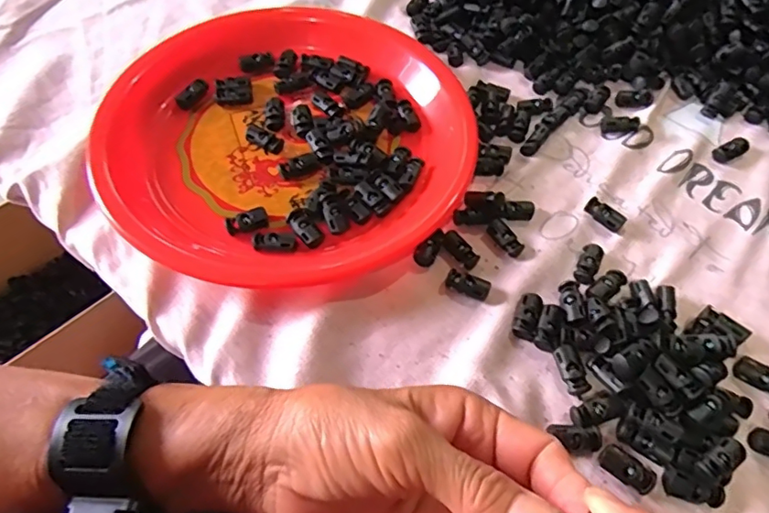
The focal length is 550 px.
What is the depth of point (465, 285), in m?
0.340
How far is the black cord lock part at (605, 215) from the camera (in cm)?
37.9
